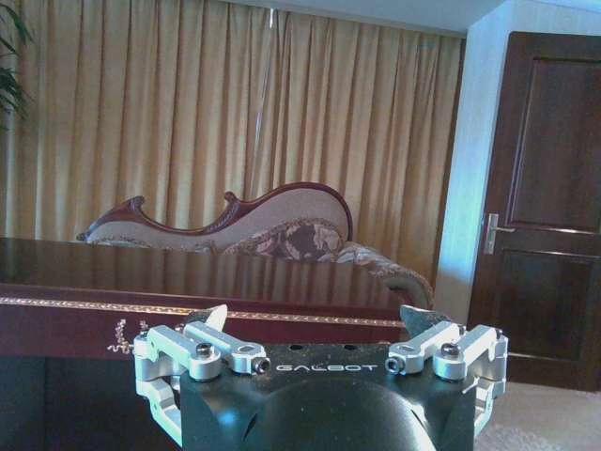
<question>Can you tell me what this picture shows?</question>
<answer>A robot gripper is in front of a dark, glossy wooden surface, with an ornate sofa, long curtains and a door behind it.</answer>
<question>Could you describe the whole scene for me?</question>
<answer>The room has floor-length tan curtains across the back and a dark wooden door on the right. An ornate sofa with a carved wooden frame sits behind a polished dark piece of furniture with gold trim. A black and silver gripper reaches in from the bottom of the view.</answer>
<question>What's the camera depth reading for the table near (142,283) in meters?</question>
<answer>0.80 m.</answer>
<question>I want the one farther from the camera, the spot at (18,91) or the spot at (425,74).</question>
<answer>The spot at (425,74).</answer>
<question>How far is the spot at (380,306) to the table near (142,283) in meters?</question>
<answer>0.53 m.</answer>
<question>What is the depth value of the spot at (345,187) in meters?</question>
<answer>2.96 m.</answer>
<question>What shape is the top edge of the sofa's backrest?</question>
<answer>Wavy, with scrolled curls</answer>
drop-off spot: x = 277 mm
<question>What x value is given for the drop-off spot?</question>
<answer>277 mm</answer>
